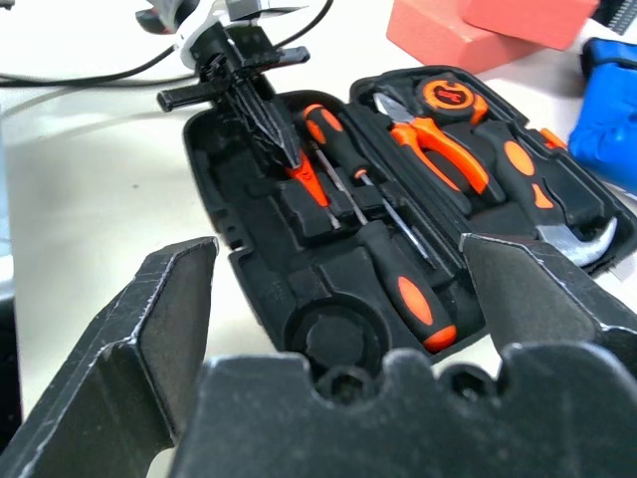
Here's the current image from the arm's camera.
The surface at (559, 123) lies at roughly 40.5 cm from the camera.
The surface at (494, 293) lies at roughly 8.6 cm from the camera.
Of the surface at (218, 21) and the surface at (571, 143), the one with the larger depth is the surface at (571, 143).
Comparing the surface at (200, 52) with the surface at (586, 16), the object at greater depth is the surface at (586, 16).
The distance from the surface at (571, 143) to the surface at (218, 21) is 28.7 cm.
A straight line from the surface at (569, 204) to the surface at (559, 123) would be 16.1 cm long.
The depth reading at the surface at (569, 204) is 29.1 cm.
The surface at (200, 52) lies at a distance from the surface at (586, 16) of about 36.0 cm.
